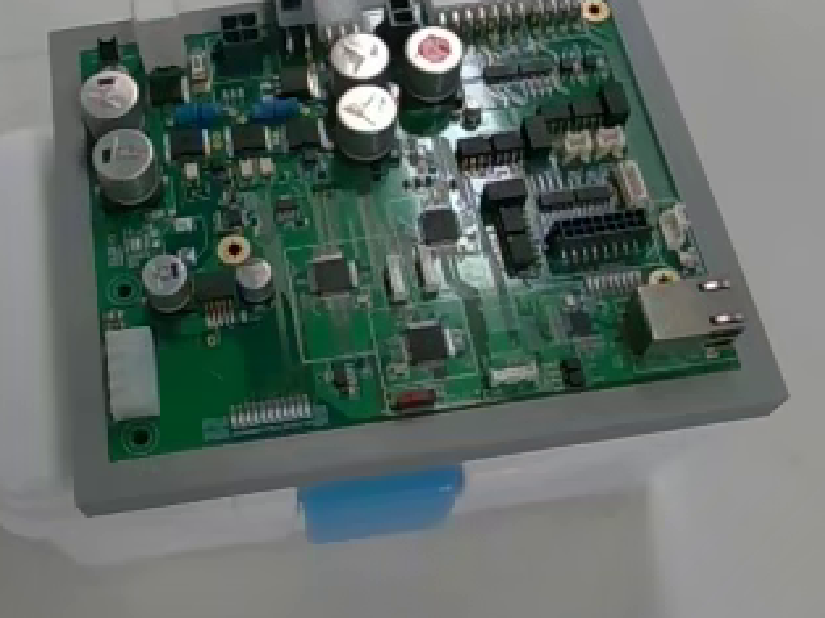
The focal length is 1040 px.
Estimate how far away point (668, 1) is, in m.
0.514
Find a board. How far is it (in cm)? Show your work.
Pixel: (411, 282)
Edges: (92, 244), (671, 176)
Size in the image = √((671 - 92)² + (244 - 176)²) = 583 px
Real size ≈ 17.3 cm
Depth = focal length · real size / size in the image = 1040 · 17.3 / 583 = 30.9 cm
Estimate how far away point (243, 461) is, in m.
0.276
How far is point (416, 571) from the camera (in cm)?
39.8
